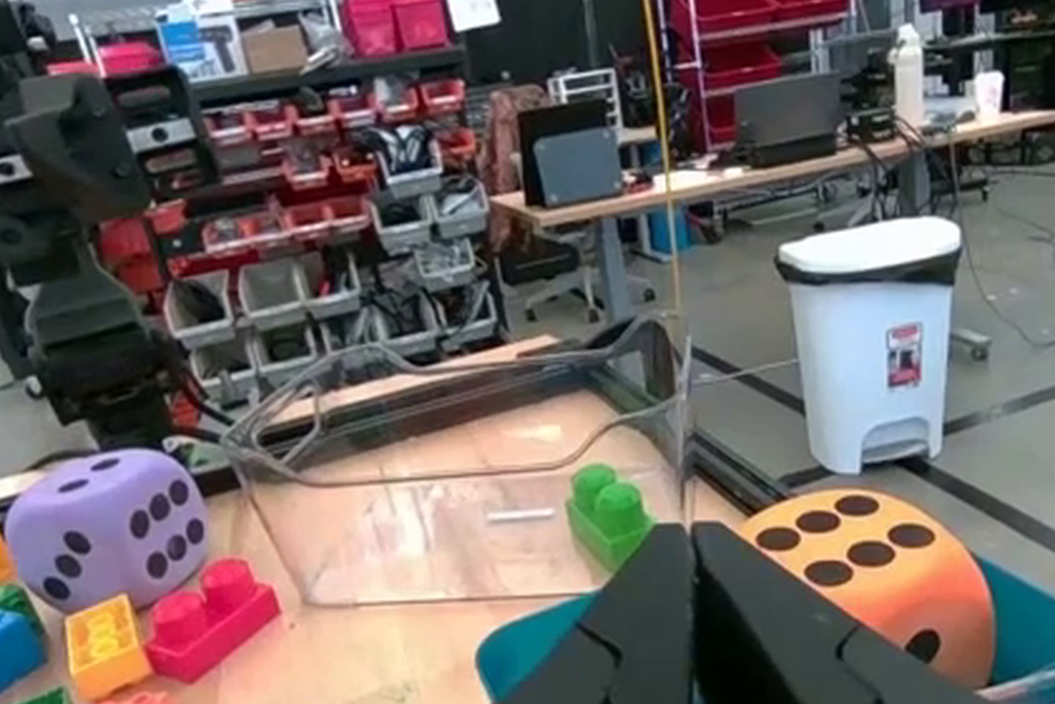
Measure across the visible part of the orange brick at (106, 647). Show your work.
Actual size ≈ 3.7 cm
Endpoints: (69, 660), (138, 637)
Size in the image = √((138 - 69)² + (660 - 637)²) = 73 px
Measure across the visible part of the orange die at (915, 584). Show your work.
Actual size ≈ 8.7 cm
Endpoints: (795, 499), (994, 640)
Size in the image = √((994 - 795)² + (640 - 499)²) = 244 px
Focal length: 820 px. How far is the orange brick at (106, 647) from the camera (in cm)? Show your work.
Depth = focal length × actual size / size in the image = 820 × 3.7 / 73 = 41.6 cm
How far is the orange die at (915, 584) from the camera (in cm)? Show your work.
Depth = focal length × actual size / size in the image = 820 × 8.7 / 244 = 29.2 cm
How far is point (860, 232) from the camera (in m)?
2.13
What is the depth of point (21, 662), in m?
0.44
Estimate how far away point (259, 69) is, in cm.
197.3
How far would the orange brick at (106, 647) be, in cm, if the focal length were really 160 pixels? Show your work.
Depth = focal length × actual size / size in the image = 160 × 3.7 / 73 = 8.1 cm
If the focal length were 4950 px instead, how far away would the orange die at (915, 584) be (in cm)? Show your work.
Depth = focal length × actual size / size in the image = 4950 × 8.7 / 244 = 176.5 cm
